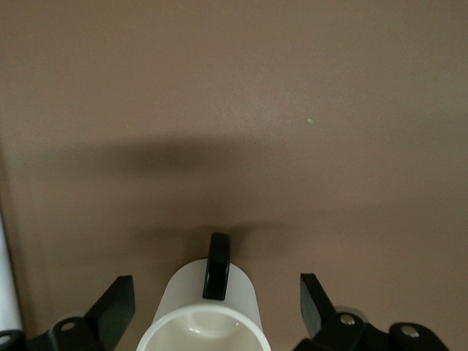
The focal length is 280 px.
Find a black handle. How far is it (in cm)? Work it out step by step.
Location: (216, 274)
Edge pixels: (213, 299), (222, 233)
Size in the image = sqrt((222 - 213)^2 + (299 - 233)^2) = 67 px
True size: about 5.2 cm
Distance from the camera = focal length * true size / size in the image = 280 * 5.2 / 67 = 21.7 cm
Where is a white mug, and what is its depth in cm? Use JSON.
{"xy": [191, 322], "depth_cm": 27.3}
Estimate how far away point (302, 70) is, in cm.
24.3
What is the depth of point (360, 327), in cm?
9.9
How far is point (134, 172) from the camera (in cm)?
25.3
